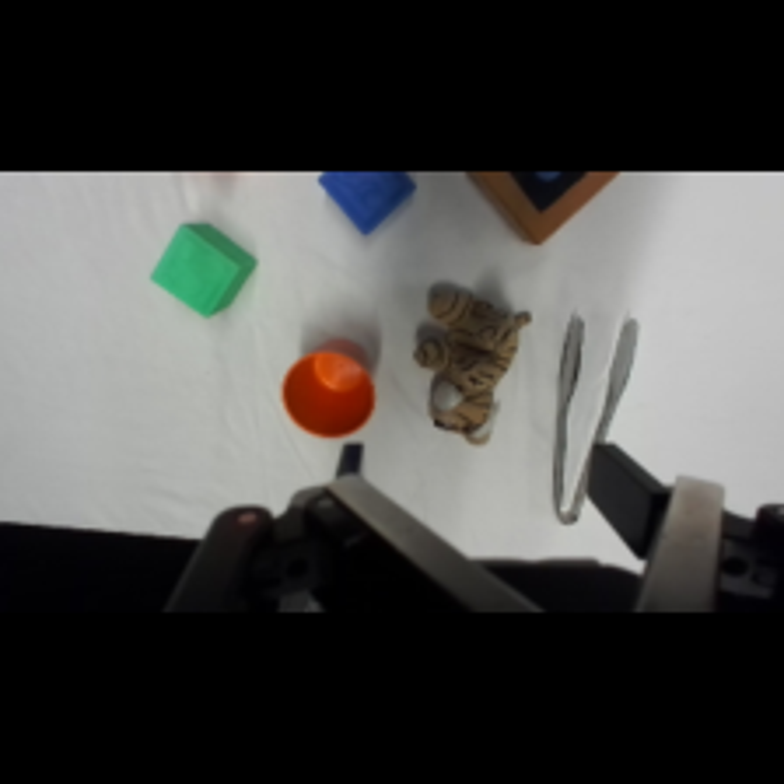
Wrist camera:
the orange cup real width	0.089 m
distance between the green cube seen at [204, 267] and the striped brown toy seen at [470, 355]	0.243 m
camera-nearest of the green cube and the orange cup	The green cube
